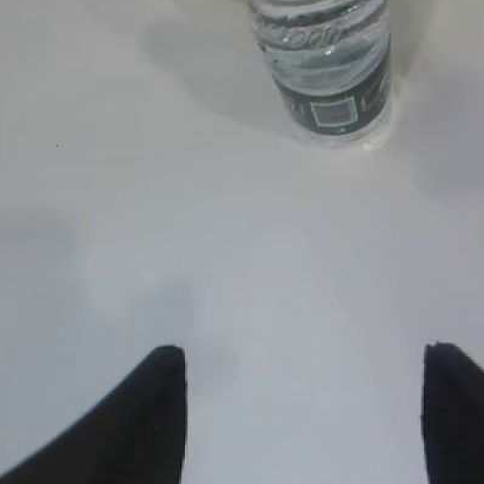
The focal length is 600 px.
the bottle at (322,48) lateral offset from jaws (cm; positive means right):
0.9
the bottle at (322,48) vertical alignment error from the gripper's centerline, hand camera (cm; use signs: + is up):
5.3
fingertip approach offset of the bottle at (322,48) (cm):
15.0
